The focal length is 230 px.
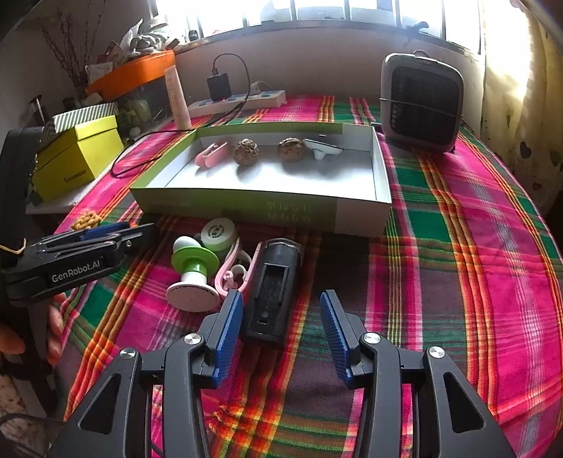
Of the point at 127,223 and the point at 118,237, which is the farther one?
the point at 127,223

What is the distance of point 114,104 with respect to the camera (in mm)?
390

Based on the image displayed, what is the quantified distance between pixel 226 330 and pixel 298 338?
0.175 feet

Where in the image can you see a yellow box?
(80, 155)

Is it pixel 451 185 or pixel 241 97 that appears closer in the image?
pixel 451 185

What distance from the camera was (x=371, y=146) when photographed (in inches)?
9.22

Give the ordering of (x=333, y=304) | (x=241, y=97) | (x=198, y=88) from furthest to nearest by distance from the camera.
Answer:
(x=198, y=88)
(x=241, y=97)
(x=333, y=304)

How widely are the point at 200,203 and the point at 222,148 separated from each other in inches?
4.69

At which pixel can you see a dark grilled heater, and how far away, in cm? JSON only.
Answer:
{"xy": [422, 107], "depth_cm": 21.7}

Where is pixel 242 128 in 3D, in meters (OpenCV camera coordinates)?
(-0.051, -0.133, 0.274)

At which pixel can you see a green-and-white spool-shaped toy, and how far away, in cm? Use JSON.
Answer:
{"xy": [193, 272], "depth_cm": 13.0}

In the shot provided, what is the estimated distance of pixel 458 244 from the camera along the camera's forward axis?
5.79 inches

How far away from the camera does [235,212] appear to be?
17.8 cm

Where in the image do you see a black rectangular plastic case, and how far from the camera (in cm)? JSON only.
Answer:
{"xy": [276, 286], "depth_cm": 12.0}

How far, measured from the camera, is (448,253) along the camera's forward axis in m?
0.143

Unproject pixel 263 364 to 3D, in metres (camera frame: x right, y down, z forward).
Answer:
(-0.010, 0.075, 0.109)

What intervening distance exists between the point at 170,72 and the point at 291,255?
43.7 cm

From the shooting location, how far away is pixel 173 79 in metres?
0.331

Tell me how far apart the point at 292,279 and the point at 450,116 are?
0.941 feet

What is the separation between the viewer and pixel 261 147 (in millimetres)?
283

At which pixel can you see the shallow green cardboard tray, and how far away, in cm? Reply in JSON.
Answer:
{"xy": [267, 209], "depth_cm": 16.7}

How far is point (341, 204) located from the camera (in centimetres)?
14.8
